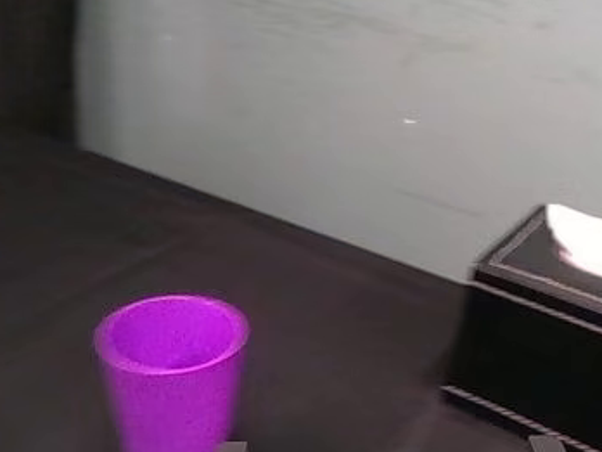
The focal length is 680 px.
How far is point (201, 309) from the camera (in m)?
0.34
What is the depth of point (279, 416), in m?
0.39
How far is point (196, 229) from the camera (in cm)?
58.6
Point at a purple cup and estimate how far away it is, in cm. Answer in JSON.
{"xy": [170, 350], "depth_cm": 34.6}
